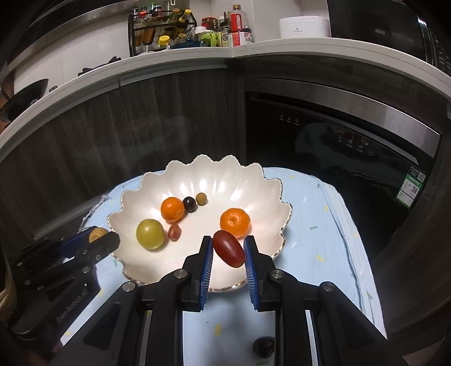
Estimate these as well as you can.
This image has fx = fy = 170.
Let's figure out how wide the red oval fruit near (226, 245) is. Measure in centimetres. About 1.6 centimetres.
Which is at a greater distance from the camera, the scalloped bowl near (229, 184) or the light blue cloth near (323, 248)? It would be the scalloped bowl.
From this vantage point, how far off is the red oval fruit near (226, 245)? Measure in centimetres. Approximately 10.8 centimetres.
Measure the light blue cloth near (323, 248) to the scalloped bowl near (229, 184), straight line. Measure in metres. I get 0.210 metres.
